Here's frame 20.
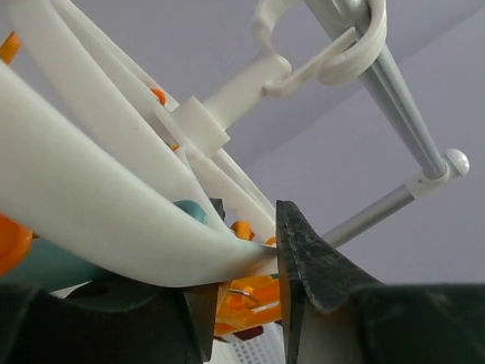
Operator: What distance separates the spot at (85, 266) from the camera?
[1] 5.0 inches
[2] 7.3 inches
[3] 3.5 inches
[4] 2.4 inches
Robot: 3
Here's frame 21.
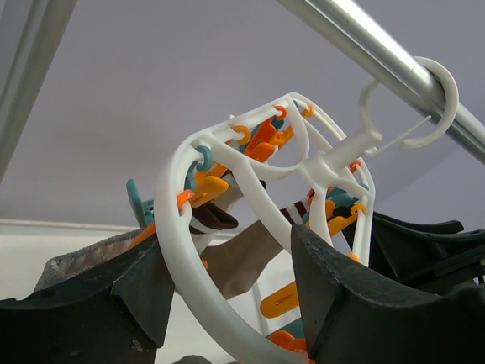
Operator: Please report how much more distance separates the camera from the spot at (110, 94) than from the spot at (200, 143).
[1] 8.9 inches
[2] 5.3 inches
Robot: 1
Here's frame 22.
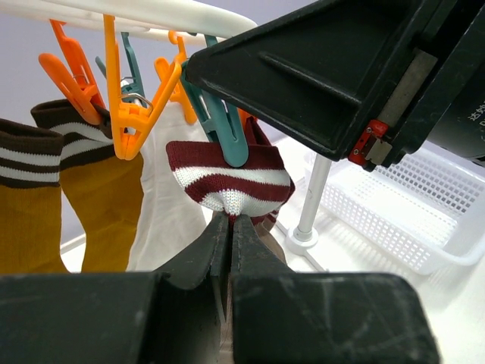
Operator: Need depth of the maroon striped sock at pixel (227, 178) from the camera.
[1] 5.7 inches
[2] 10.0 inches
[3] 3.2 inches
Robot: 1
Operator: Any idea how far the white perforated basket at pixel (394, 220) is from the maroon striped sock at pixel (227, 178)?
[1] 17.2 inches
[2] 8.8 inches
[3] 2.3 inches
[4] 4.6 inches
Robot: 1
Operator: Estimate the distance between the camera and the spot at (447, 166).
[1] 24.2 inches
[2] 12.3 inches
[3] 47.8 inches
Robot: 1
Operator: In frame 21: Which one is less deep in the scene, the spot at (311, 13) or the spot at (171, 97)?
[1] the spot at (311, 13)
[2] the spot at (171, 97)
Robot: 1
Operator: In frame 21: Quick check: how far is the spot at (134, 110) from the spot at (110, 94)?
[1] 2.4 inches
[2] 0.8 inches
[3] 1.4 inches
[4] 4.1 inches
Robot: 3
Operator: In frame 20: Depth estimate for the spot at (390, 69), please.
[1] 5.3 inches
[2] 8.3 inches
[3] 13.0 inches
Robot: 2
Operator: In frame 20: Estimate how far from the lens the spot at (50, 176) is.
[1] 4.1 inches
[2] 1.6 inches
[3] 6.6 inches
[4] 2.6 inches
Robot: 4
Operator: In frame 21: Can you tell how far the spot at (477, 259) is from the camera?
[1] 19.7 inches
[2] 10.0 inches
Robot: 2
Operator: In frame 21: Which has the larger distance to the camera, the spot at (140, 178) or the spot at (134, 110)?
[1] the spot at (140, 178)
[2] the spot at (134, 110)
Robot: 1
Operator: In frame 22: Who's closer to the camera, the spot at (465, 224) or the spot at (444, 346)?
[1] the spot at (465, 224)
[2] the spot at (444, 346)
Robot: 2
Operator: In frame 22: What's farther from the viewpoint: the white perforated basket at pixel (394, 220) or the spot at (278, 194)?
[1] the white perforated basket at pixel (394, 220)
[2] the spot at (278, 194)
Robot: 1
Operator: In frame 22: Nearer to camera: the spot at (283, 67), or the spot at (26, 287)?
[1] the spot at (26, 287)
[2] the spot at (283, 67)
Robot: 1
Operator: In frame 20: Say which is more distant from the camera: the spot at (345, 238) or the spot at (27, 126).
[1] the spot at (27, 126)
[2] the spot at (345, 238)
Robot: 2
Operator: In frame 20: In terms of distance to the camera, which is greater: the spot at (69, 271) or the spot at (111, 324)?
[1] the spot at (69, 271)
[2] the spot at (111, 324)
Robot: 1
